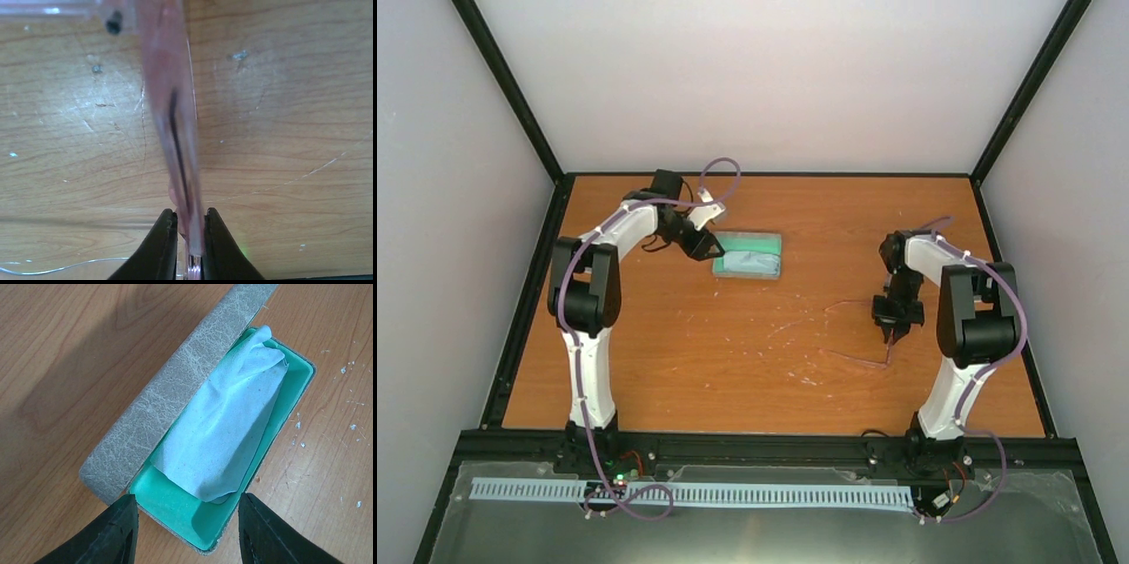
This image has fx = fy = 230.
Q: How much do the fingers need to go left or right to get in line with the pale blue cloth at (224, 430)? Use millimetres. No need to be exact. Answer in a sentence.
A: Laterally, the pale blue cloth at (224, 430) lies away from the gripper tips by 28 mm to the right.
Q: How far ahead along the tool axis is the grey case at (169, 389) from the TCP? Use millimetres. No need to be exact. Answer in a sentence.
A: Moving straight along its axis, the tool tip reaches the level of the grey case at (169, 389) after 28 mm.
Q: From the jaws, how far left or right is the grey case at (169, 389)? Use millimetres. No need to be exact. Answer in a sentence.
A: Measured left/right from the fingertips, the grey case at (169, 389) sits 9 mm to the left.
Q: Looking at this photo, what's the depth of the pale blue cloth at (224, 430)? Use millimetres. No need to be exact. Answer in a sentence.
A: From where the picture was taken, the pale blue cloth at (224, 430) is about 173 mm away.
